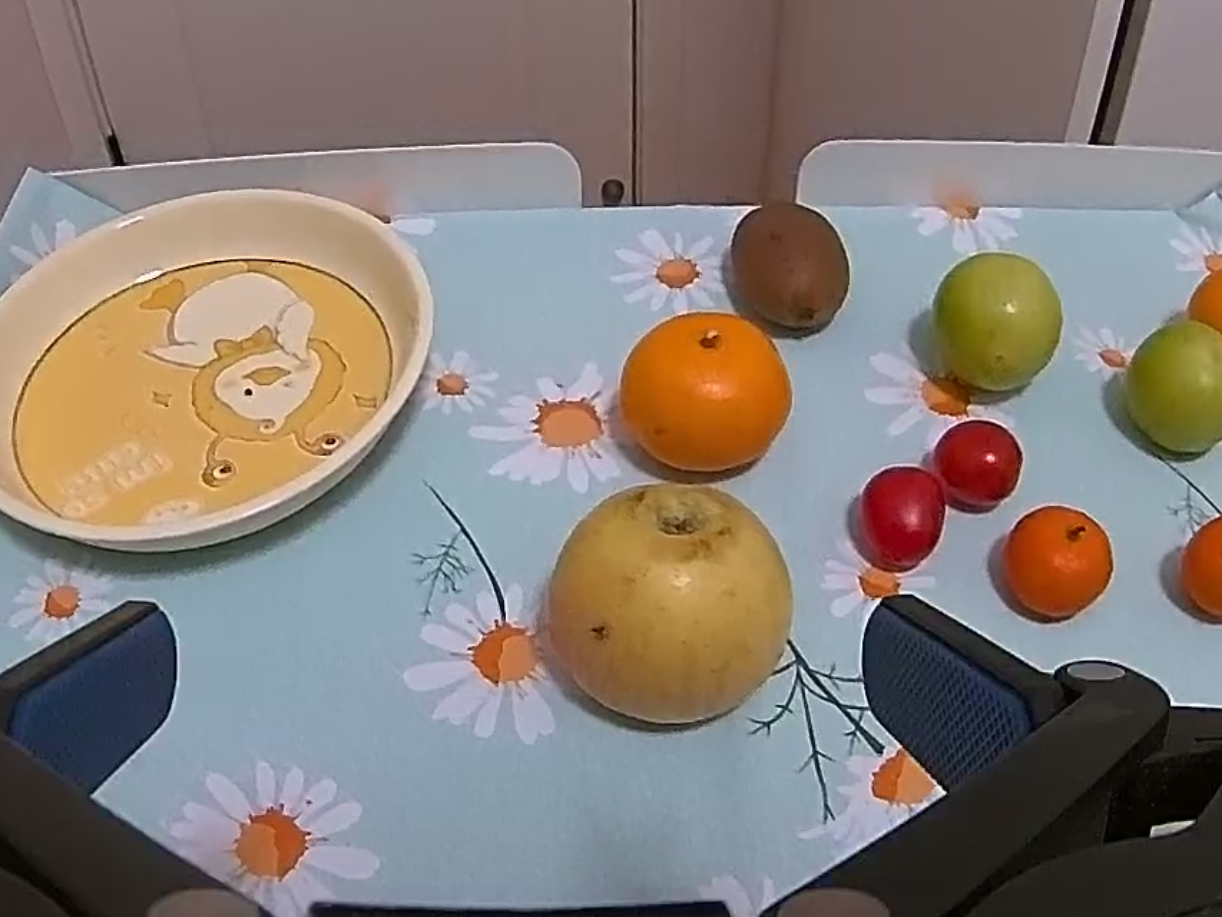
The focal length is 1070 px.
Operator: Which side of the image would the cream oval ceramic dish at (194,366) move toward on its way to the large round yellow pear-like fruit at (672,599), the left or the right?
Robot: right
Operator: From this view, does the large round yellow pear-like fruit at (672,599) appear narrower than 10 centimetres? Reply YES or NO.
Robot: YES
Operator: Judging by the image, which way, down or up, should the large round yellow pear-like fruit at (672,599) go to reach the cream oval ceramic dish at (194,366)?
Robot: up
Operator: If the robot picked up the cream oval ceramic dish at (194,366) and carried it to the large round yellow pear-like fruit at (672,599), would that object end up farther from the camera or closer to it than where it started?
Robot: closer
